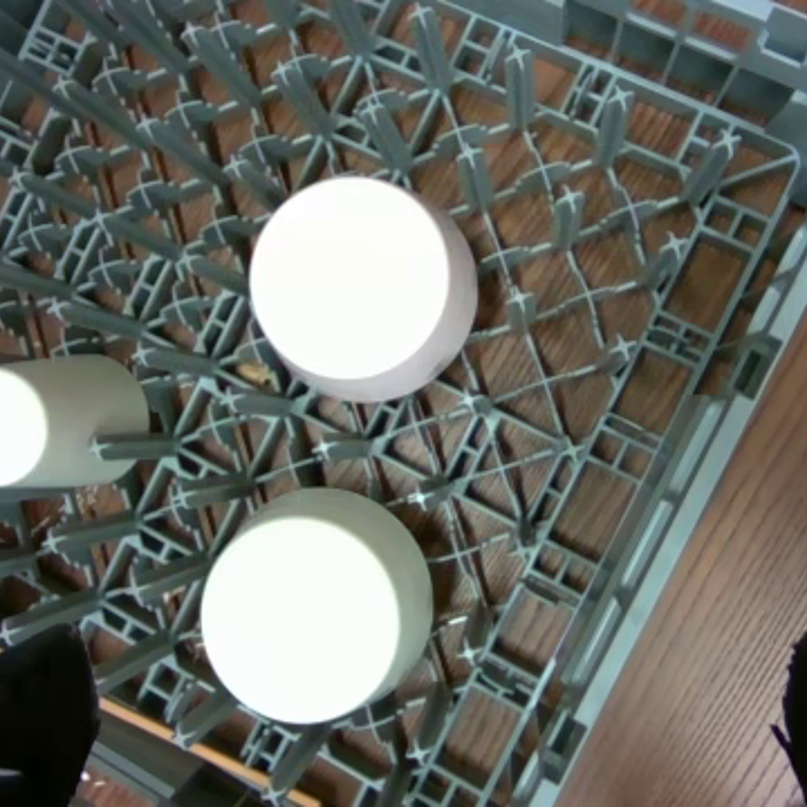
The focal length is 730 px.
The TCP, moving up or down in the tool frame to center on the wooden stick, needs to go 273 mm down.
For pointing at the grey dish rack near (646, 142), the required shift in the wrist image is up.
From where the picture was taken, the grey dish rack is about 419 mm away.
